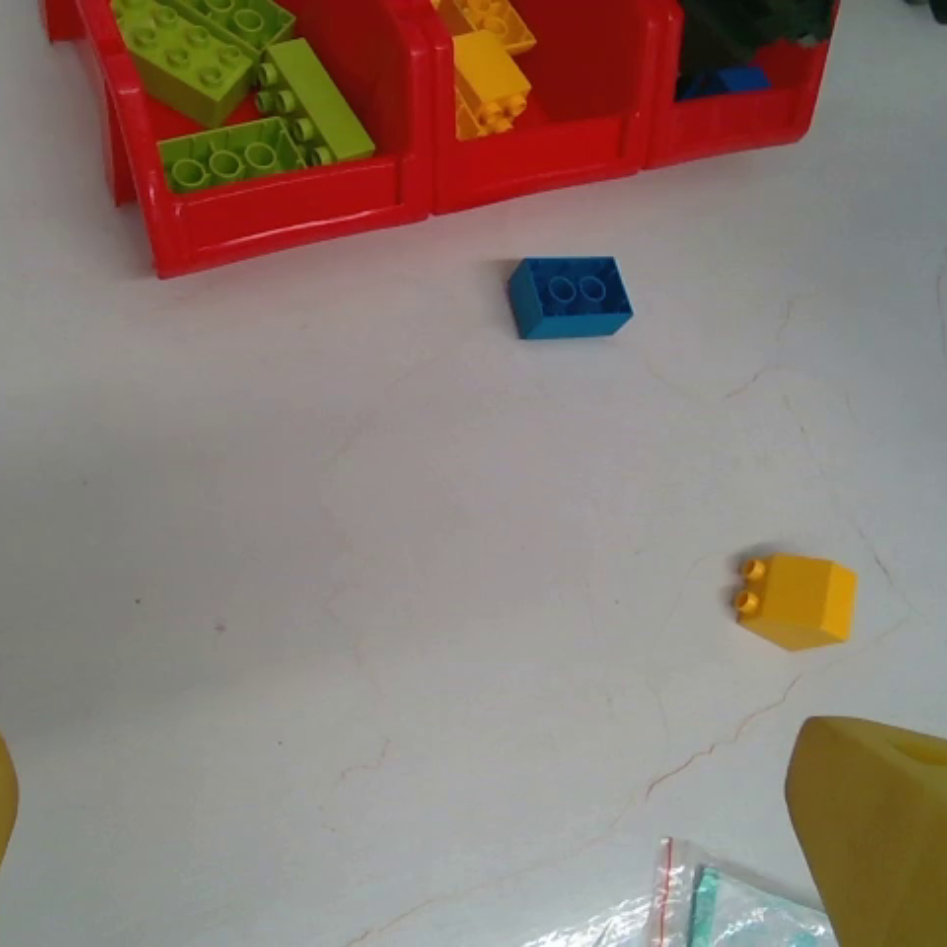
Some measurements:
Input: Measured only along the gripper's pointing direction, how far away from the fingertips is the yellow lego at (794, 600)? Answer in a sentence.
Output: The forward distance from the fingertips along the tool axis to the yellow lego at (794, 600) is 19.6 centimeters.
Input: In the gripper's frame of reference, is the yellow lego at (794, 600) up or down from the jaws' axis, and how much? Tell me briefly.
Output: Move the gripper 11.4 centimeters down.
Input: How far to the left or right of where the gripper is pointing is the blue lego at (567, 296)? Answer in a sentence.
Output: The left/right displacement of the blue lego at (567, 296) relative to the tool tip is 7.7 centimeters right.
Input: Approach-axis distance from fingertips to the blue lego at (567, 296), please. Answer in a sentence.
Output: The blue lego at (567, 296) lies ahead of the gripper tips, along the gripper axis, by 27.6 centimeters.
